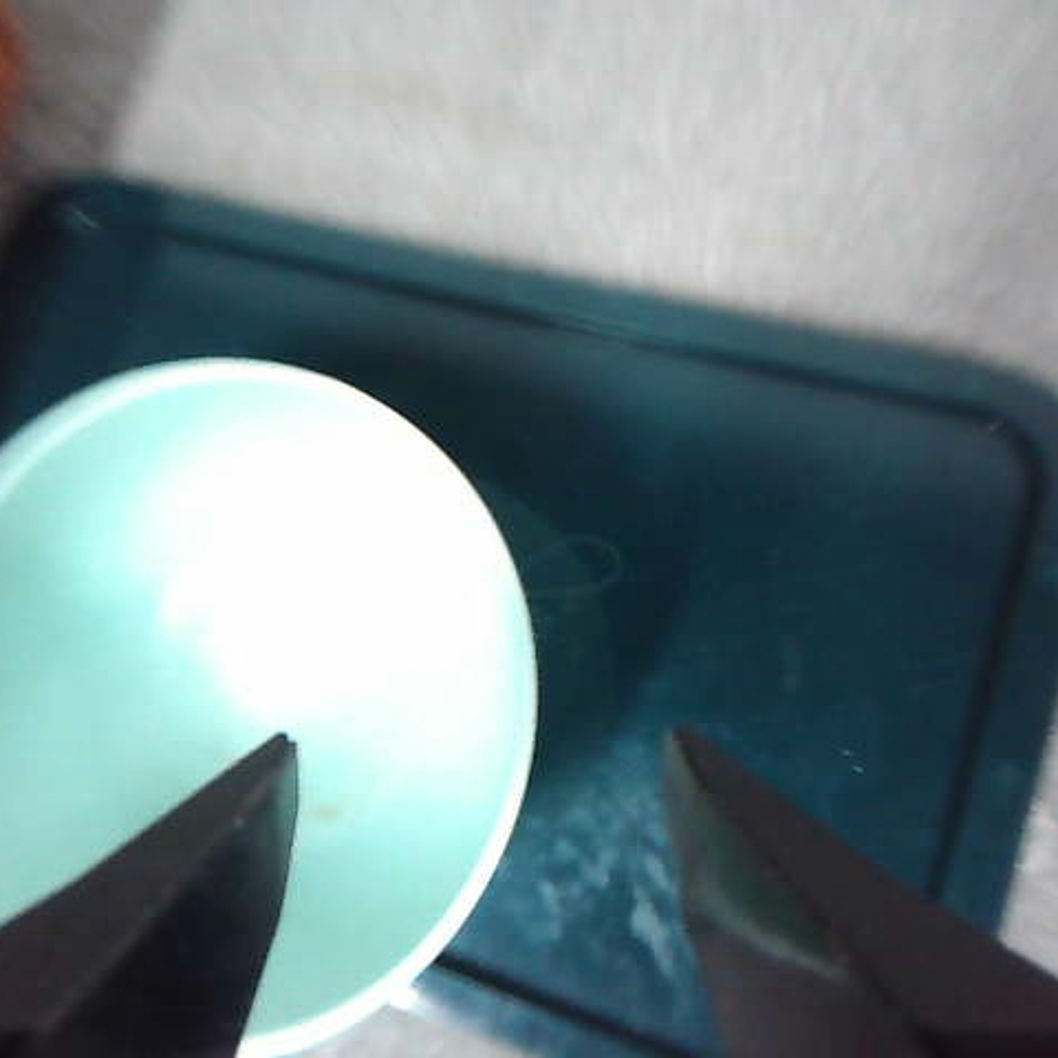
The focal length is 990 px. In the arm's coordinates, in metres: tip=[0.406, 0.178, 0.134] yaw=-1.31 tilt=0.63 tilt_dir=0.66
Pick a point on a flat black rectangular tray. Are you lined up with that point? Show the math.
Flat black rectangular tray: at (814, 574)
Going straight down, the gripper lands at: (601, 752)
Error right in the picture ≈ 0.045 m
Error up in the picture ≈ 0.039 m
Picture right, in the arm's axes = (cos(yaw), sin(yaw)) = (cos(-1.31), sin(-1.31)) = (0.258, -0.966)
Picture up, in the arm's axes = (-sin(yaw), cos(yaw)) = (0.966, 0.258)
Move = error right * picture right + error up * picture up = 0.045 * (0.258, -0.966) + 0.039 * (0.966, 0.258) = (0.049, -0.033) m
New position = tip + move = (0.406, 0.178) + (0.049, -0.033) = (0.455, 0.145) m
Length of the move = sqrt(0.049^2 + (-0.033)^2) = 0.059 m
Lined up (within 0.02 m)? 0.059 >= 0.02, so no
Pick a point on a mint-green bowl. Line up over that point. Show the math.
Mint-green bowl: at (199, 686)
Going straight down, the gripper lands at: (601, 752)
Error right in the picture ≈ -0.091 m
Error up in the picture ≈ 0.014 m
Picture right, in the arm's axes = (cos(yaw), sin(yaw)) = (cos(-1.31), sin(-1.31)) = (0.258, -0.966)
Picture up, in the arm's axes = (-sin(yaw), cos(yaw)) = (0.966, 0.258)
Move = error right * picture right + error up * picture up = -0.091 * (0.258, -0.966) + 0.014 * (0.966, 0.258) = (-0.010, 0.092) m
New position = tip + move = (0.406, 0.178) + (-0.010, 0.092) = (0.396, 0.270) m
Length of the move = sqrt((-0.010)^2 + 0.092^2) = 0.093 m
Lined up to begin with (within 0.02 m)? 0.093 >= 0.02, so no
